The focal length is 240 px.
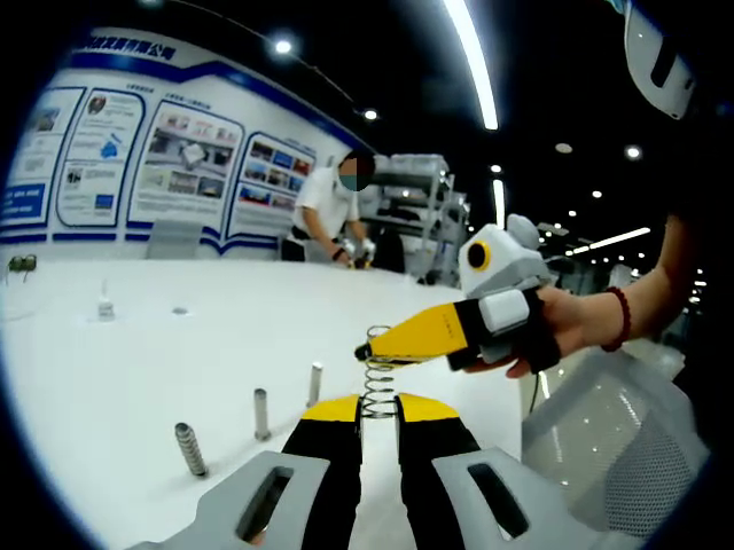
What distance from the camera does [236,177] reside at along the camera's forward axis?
1.89m

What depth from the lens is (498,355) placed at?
0.443 ft

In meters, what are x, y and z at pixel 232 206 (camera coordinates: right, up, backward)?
(-1.333, 0.701, -1.954)

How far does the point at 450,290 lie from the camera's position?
154.3cm

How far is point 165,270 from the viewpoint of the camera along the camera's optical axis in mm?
593

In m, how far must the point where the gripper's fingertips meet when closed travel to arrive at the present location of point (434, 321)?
0.05

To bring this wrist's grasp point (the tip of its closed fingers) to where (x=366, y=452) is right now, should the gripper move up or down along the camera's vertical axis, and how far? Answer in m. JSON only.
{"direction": "down", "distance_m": 0.109}

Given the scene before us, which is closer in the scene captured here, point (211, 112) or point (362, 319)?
point (362, 319)

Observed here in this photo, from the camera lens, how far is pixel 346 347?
0.43m

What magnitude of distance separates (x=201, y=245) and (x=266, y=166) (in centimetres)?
102.7

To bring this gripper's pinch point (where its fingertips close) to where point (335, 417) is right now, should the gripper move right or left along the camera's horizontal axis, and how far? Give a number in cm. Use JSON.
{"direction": "left", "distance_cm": 1.8}

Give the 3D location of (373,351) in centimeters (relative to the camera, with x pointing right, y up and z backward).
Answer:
(0.0, -3.4, -11.5)

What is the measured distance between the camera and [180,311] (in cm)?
37.8

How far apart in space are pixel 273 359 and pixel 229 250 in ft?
7.15

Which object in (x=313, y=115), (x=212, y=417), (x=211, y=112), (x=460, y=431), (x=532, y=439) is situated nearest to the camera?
(x=460, y=431)

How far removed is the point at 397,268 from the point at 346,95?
2335 mm

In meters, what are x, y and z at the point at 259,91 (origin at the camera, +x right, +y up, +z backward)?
(-1.129, 1.895, -1.675)

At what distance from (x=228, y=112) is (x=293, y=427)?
2474mm

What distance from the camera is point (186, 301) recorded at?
0.43 meters

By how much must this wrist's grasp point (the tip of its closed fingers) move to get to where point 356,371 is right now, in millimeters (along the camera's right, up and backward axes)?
(-29, -81, -238)

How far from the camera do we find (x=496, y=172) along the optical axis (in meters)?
3.79

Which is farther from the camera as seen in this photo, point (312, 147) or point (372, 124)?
point (372, 124)

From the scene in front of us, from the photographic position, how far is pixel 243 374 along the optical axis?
27.2 cm

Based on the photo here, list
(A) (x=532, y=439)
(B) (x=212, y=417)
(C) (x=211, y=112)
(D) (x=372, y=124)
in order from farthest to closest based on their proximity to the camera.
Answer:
(D) (x=372, y=124) → (C) (x=211, y=112) → (A) (x=532, y=439) → (B) (x=212, y=417)

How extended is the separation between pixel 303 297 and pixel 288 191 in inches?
86.07

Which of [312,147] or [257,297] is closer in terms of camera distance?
[257,297]

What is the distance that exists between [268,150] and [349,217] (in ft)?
4.17
